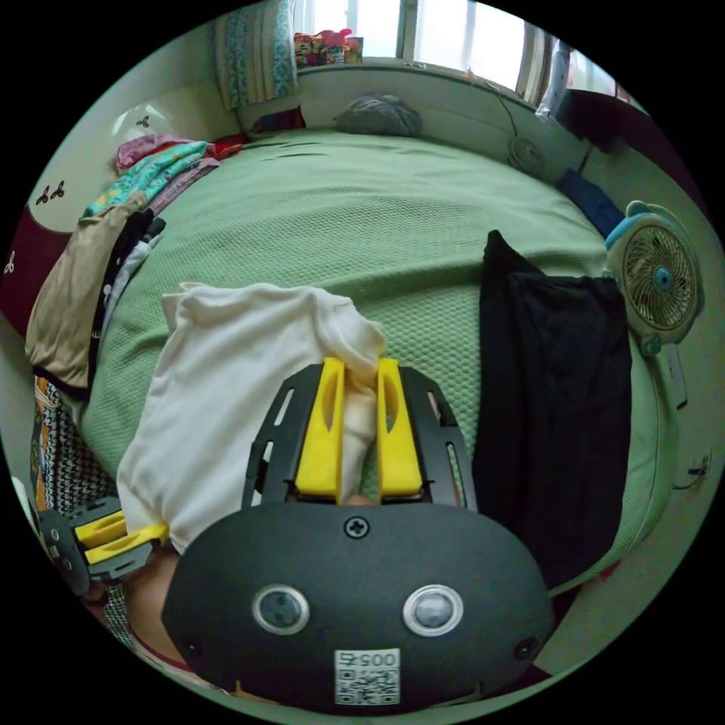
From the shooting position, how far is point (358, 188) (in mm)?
317

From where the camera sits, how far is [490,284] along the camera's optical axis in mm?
198

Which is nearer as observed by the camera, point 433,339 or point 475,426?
point 475,426

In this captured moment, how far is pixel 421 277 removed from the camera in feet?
0.688

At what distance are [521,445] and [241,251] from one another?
1.293 feet

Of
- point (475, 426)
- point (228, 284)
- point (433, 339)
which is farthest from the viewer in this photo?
point (228, 284)

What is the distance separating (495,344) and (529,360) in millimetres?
36

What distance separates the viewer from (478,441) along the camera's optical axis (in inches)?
6.09

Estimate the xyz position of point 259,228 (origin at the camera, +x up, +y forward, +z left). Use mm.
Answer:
(211, 265, 159)

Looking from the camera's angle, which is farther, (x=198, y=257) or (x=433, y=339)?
(x=198, y=257)

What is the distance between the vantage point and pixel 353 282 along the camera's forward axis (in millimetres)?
205

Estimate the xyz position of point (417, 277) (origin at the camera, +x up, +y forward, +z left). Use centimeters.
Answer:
(9.3, 20.9, -5.9)

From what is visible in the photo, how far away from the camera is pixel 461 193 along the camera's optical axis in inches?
13.21

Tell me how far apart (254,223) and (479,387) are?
38.7cm

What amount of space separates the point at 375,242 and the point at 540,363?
24.4 centimetres

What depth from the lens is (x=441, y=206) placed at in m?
0.294

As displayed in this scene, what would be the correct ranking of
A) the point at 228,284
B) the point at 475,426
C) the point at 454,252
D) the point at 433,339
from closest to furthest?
the point at 475,426 → the point at 433,339 → the point at 228,284 → the point at 454,252

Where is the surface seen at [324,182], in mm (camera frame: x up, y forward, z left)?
(374, 335, 77)

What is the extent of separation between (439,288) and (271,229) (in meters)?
0.257

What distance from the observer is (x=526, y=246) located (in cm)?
23.9

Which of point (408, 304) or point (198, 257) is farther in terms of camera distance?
point (198, 257)

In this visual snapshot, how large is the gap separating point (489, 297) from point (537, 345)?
71mm

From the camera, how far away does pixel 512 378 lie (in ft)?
0.537
